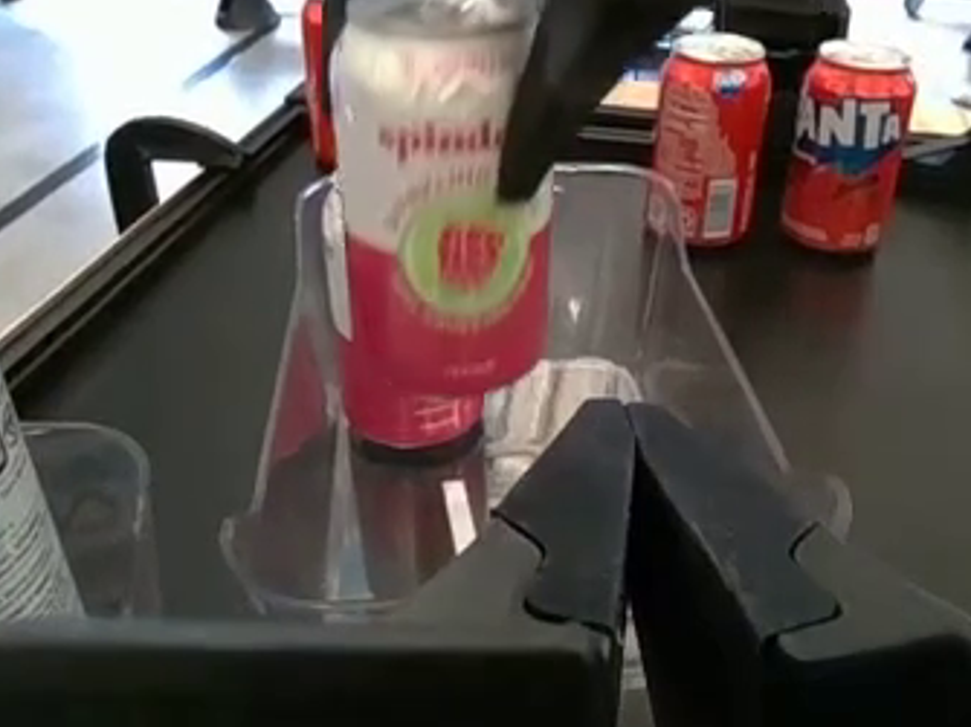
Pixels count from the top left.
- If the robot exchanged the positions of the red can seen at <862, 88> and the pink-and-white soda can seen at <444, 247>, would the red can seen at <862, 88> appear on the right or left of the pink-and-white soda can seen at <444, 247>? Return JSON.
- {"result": "left"}
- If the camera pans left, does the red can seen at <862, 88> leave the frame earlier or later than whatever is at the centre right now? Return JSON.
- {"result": "earlier"}
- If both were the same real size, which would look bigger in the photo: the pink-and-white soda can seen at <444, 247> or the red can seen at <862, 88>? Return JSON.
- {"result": "the pink-and-white soda can"}
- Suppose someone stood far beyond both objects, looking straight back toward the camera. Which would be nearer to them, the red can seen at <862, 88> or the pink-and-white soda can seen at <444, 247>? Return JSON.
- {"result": "the red can"}
